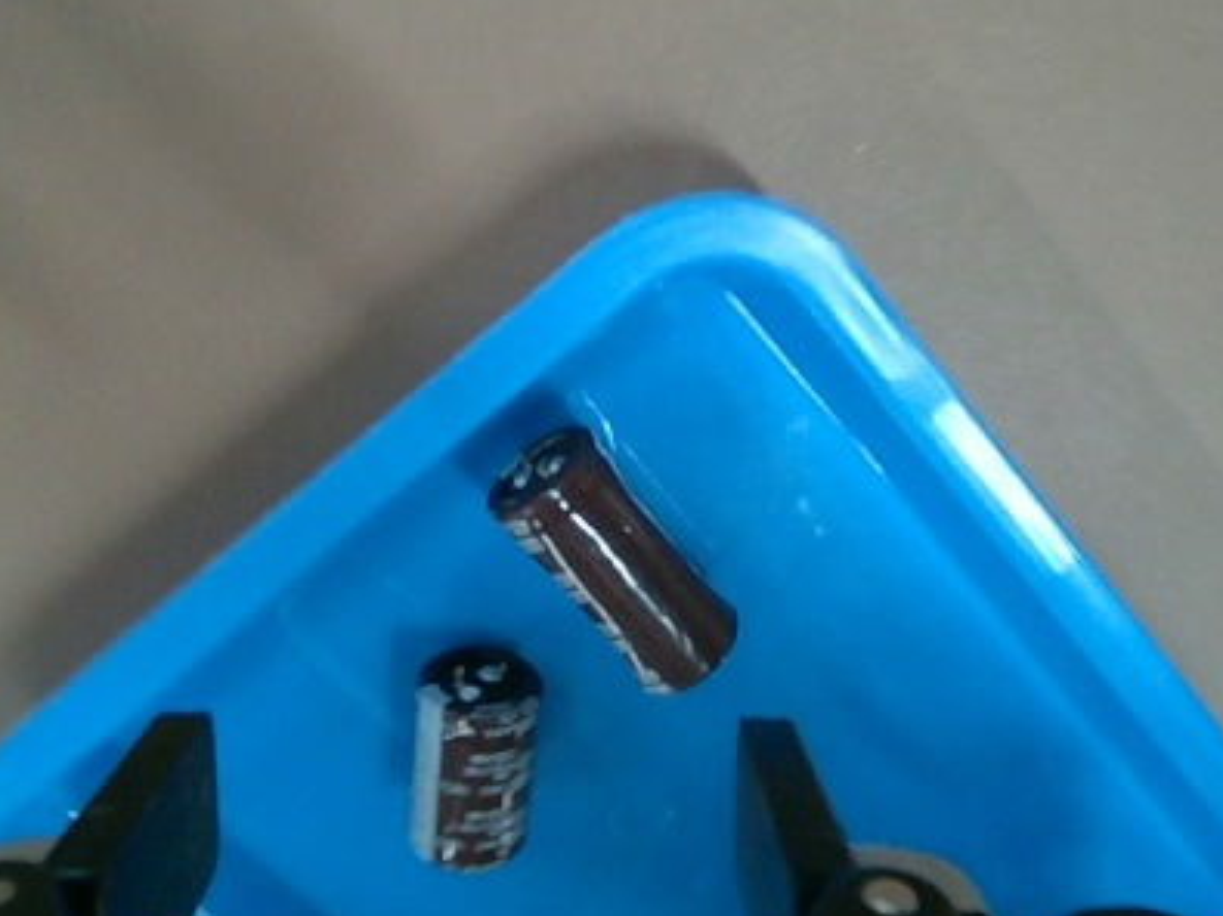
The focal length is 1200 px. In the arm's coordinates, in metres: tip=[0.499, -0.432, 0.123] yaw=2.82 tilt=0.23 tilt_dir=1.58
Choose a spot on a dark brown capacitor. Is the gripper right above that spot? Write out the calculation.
Dark brown capacitor: at (561, 496)
Going straight down, the gripper lands at: (463, 459)
Gap right in the picture ≈ 0.021 m
Gap up in the picture ≈ 0.001 m
Picture right, in the arm's axes = (cos(yaw), sin(yaw)) = (cos(2.82), sin(2.82)) = (-0.949, 0.316)
Picture up, in the arm's axes = (-sin(yaw), cos(yaw)) = (-0.316, -0.949)
Move = gap right × picture right + gap up × picture up = 0.021 × (-0.949, 0.316) + 0.001 × (-0.316, -0.949) = (-0.020, 0.006) m
New position = tip + move = (0.499, -0.432) + (-0.020, 0.006) = (0.479, -0.426) m
Length of the move = √((-0.020)² + 0.006²) = 0.021 m
Lined up (within 0.02 m)? 0.021 ≥ 0.02, so no
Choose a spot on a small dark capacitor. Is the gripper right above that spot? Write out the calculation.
Small dark capacitor: at (481, 694)
Going straight down, the gripper lands at: (463, 459)
Gap right in the picture ≈ 0.002 m
Gap up in the picture ≈ -0.053 m
Picture right, in the arm's axes = (cos(yaw), sin(yaw)) = (cos(2.82), sin(2.82)) = (-0.949, 0.316)
Picture up, in the arm's axes = (-sin(yaw), cos(yaw)) = (-0.316, -0.949)
Move = gap right × picture right + gap up × picture up = 0.002 × (-0.949, 0.316) + (-0.053) × (-0.316, -0.949) = (0.015, 0.051) m
New position = tip + move = (0.499, -0.432) + (0.015, 0.051) = (0.514, -0.381) m
Length of the move = √(0.015² + 0.051²) = 0.053 m
Lined up (within 0.02 m)? 0.053 ≥ 0.02, so no
